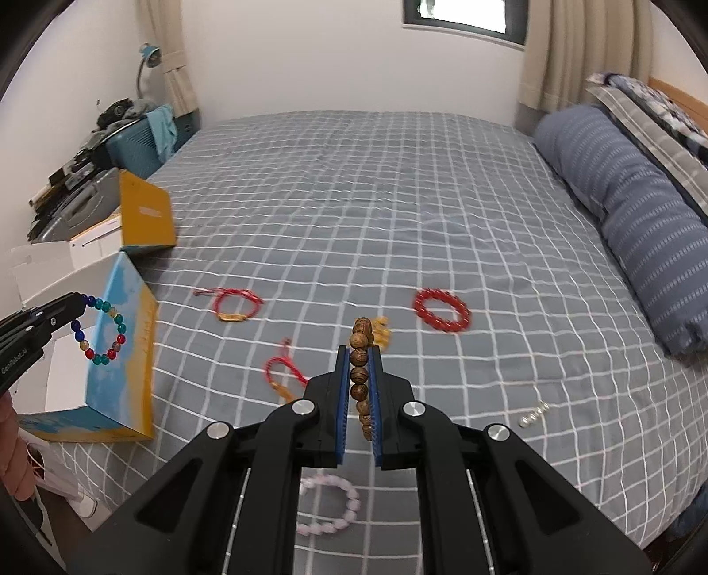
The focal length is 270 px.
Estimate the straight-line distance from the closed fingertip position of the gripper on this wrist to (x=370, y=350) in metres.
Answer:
0.015

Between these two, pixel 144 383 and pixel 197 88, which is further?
pixel 197 88

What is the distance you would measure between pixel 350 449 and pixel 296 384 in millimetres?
92

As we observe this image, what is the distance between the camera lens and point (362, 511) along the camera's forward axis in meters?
0.192

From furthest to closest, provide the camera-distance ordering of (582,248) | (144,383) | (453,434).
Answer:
(582,248) > (144,383) > (453,434)

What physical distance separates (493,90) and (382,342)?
43.27 inches

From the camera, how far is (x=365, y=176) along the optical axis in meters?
0.645

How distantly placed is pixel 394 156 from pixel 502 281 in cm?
52.3

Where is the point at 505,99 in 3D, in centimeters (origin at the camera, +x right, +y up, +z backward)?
(59.1, 77.2, -80.0)

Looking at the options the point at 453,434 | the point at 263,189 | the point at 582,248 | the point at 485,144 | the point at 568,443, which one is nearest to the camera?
the point at 453,434

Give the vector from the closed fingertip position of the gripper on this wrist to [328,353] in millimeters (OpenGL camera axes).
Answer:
(-39, -39, -179)

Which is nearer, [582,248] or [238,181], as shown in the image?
[582,248]

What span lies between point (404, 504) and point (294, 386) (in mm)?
171

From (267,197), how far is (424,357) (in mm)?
504

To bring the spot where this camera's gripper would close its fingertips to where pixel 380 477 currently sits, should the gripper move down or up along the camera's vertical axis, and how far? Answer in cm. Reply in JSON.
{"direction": "down", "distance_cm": 14.6}

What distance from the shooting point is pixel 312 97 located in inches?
36.45

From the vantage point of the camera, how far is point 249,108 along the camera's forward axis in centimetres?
96.7

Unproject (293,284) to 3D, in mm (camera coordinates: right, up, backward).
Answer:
(-99, 6, -392)

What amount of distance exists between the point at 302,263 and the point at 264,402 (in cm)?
22.9

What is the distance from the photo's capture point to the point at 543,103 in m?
0.669

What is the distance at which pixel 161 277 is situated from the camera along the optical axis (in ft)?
1.330

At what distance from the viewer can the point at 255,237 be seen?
477 millimetres

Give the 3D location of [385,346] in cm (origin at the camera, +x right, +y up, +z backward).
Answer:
(2.9, -6.9, -31.7)

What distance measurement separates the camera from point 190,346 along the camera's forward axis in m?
0.311

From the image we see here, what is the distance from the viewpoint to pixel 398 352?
1.018 ft

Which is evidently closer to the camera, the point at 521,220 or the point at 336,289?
the point at 336,289

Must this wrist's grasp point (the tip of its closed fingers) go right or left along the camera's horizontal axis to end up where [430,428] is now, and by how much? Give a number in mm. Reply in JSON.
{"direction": "right", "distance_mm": 19}
